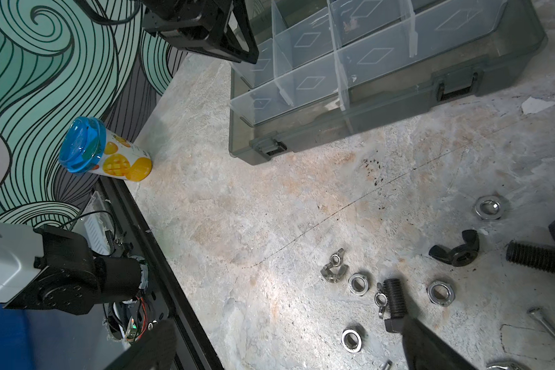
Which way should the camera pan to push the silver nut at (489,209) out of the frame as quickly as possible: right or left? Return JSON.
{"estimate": "left"}
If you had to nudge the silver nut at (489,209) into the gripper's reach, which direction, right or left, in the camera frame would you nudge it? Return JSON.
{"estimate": "left"}
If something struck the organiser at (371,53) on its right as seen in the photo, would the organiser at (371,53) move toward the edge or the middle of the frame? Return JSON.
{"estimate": "the middle"}
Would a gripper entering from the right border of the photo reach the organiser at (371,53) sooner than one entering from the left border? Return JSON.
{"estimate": "yes"}
